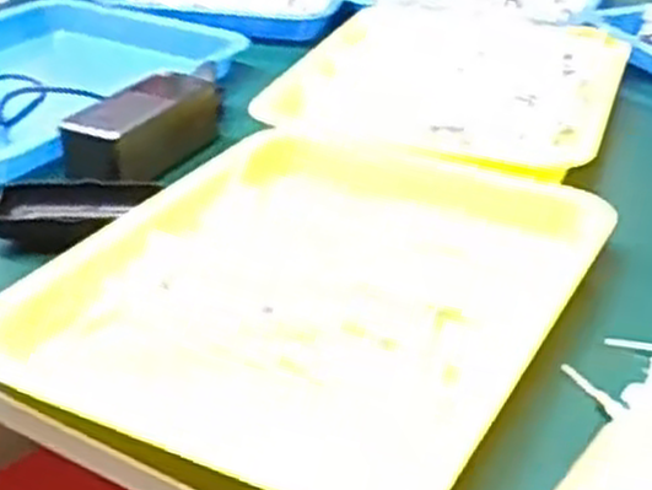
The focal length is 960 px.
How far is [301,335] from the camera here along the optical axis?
1.709 ft

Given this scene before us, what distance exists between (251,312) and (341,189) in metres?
0.139

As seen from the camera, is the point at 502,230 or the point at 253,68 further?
the point at 253,68

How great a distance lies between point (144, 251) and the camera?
57.1 cm

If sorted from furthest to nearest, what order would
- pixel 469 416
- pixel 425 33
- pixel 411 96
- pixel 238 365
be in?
pixel 425 33, pixel 411 96, pixel 238 365, pixel 469 416

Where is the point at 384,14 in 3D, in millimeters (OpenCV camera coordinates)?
(55, -216, 912)

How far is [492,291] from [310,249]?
0.116 metres

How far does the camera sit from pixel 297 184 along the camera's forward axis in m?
0.647

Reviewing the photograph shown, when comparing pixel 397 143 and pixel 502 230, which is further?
pixel 397 143

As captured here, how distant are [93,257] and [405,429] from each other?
0.217 m

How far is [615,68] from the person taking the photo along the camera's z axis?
32.24 inches

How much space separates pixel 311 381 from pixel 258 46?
48.7 centimetres

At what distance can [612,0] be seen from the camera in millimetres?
1001

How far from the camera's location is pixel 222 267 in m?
0.569

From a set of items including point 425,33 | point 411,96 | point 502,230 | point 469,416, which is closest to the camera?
point 469,416

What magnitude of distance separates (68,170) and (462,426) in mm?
369

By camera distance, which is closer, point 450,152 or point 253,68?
point 450,152

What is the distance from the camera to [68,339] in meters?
0.514

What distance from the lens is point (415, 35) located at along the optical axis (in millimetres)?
868

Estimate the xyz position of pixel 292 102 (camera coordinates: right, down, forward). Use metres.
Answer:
(-0.026, -0.111, 0.758)

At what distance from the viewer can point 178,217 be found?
60.1cm

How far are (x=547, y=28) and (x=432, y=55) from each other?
13.8 centimetres

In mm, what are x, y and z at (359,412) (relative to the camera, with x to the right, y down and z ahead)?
(16, 80, 458)
